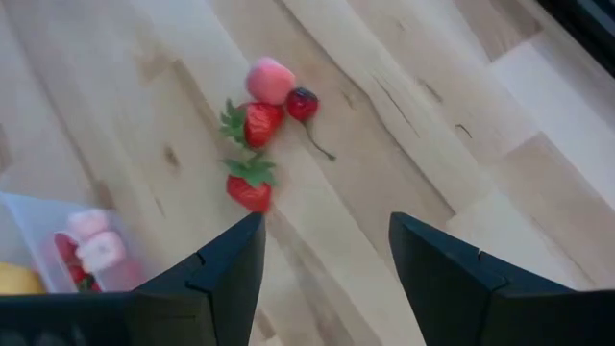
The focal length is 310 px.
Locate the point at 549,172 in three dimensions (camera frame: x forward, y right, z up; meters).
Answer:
(0.193, 0.152, -0.001)

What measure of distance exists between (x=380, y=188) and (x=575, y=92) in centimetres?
13.6

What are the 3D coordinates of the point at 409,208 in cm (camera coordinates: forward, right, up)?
(20.7, 6.9, -2.4)

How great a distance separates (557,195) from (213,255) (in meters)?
0.213

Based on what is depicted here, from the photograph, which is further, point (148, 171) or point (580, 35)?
point (148, 171)

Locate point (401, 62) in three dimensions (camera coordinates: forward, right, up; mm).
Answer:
(220, 67, 76)

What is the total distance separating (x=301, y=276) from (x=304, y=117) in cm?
10.9

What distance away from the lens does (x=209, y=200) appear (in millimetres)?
235

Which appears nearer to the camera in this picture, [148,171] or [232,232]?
[232,232]

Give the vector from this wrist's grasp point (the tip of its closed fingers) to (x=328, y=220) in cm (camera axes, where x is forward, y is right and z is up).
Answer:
(10.7, 0.5, -1.5)

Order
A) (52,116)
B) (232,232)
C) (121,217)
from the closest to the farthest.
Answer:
(232,232), (121,217), (52,116)

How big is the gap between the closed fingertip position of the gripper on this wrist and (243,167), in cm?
11.1

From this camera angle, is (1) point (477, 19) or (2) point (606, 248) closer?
(2) point (606, 248)

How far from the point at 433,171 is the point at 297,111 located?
0.326 ft

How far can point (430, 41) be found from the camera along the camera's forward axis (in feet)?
0.715

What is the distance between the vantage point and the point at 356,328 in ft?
0.666

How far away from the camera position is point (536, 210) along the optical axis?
0.629ft

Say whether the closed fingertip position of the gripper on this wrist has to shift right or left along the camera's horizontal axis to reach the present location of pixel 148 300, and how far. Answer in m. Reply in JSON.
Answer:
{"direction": "left", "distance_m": 0.028}

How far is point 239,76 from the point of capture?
0.798 feet

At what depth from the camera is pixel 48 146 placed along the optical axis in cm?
27.0

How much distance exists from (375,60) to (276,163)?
0.103m

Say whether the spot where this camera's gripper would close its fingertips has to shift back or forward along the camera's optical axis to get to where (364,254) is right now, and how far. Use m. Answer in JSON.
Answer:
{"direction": "forward", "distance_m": 0.099}

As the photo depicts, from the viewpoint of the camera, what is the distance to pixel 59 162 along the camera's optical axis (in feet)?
0.872

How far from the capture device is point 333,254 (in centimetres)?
21.2

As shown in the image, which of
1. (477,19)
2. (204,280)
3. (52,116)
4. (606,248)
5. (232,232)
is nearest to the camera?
(204,280)

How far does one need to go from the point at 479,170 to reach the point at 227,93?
188 mm

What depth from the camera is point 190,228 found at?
0.234m
